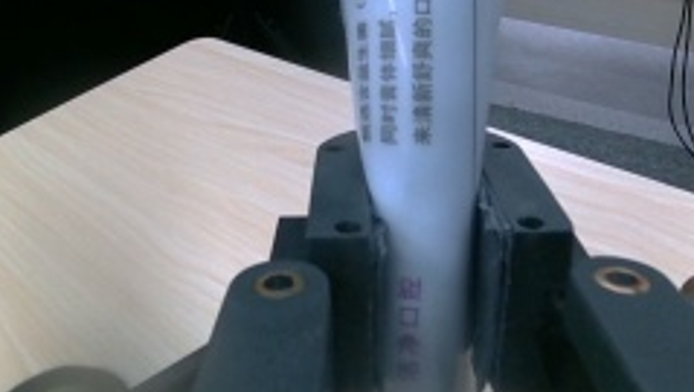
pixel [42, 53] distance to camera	1013 millimetres
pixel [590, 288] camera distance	70 millimetres
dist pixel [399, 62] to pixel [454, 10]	9 millimetres
